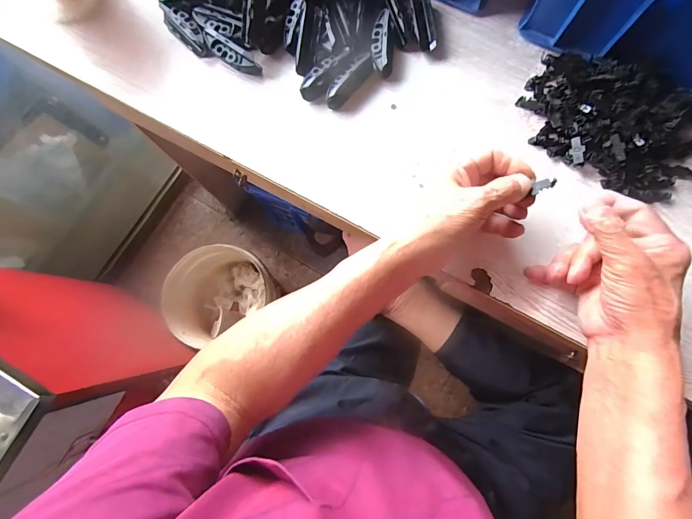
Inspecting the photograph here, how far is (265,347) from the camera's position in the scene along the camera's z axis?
1.006 feet

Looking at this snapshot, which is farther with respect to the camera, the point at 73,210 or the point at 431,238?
the point at 73,210

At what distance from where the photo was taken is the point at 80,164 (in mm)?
1042

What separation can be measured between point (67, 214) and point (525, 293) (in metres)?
1.282

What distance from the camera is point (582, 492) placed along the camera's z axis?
0.933 ft

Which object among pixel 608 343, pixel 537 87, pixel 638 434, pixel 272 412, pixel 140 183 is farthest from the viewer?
pixel 140 183

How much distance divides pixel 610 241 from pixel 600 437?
5.99 inches

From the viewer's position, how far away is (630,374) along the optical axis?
10.31 inches

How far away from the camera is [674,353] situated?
0.822 ft

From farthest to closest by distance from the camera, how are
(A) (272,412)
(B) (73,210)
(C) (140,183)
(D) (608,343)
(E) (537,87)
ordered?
(C) (140,183) > (B) (73,210) > (E) (537,87) > (A) (272,412) > (D) (608,343)

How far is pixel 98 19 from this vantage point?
0.428 meters

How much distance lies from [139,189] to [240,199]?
43.5cm

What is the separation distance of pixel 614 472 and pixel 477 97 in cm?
36.3

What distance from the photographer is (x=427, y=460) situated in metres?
0.344

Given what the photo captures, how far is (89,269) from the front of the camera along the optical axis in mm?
1258

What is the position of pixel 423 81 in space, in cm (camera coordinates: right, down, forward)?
(8.6, -19.8, 39.4)

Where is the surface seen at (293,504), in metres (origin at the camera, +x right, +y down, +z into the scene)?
(-0.036, 0.165, 0.241)

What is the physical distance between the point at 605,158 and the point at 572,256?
0.395 feet

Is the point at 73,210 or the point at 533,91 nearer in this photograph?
the point at 533,91

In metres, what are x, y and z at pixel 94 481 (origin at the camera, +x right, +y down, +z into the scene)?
(-0.151, 0.134, 0.216)

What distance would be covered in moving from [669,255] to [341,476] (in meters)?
0.322

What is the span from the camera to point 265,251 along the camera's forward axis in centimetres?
116.2

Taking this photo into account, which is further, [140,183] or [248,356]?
[140,183]
